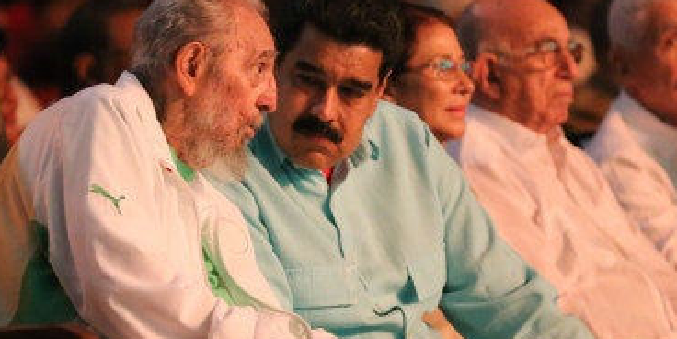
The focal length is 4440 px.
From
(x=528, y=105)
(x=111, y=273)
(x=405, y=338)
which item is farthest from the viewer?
(x=528, y=105)

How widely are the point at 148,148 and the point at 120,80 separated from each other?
11.4 inches

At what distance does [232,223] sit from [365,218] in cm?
88

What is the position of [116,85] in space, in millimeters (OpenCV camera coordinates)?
(-402, -152, 8049)

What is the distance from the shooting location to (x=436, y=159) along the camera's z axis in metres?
9.36

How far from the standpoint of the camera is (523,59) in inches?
434

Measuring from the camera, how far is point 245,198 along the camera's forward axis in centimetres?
874

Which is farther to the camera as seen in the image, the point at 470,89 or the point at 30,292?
the point at 470,89

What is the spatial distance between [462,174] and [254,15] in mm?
1324

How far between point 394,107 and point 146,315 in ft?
6.53

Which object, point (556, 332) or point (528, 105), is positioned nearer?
point (556, 332)

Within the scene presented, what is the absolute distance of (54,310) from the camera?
7.92 metres

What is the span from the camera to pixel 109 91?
7900 millimetres

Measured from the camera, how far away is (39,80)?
14360 millimetres

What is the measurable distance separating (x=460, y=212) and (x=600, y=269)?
120 centimetres

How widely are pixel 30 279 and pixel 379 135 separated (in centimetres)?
160

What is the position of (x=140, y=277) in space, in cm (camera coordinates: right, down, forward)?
(-34, 18, 755)

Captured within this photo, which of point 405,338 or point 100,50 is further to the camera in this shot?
point 100,50

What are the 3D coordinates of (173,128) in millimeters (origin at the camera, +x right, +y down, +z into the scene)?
(-303, -76, 8168)

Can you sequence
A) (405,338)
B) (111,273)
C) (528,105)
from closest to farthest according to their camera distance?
(111,273)
(405,338)
(528,105)

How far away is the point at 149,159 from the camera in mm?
7831

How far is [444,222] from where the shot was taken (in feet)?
30.8

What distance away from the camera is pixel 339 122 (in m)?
8.83
